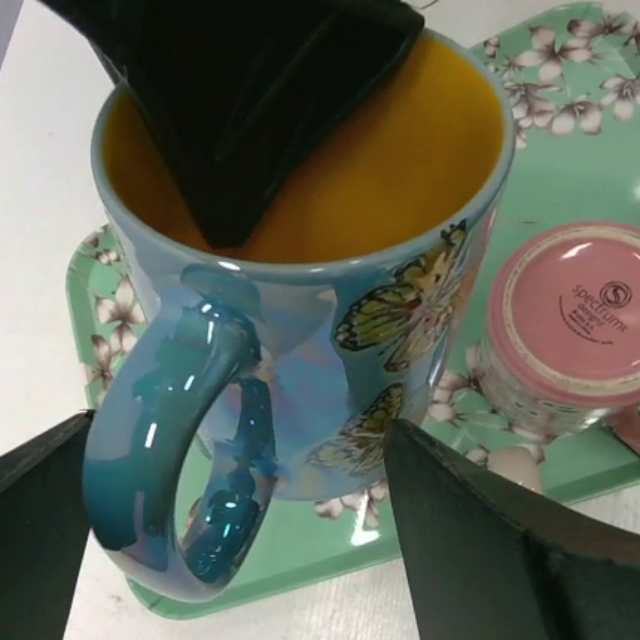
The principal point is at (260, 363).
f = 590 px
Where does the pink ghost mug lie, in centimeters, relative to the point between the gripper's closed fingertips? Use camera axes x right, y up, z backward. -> (14.8, 2.7, -10.1)
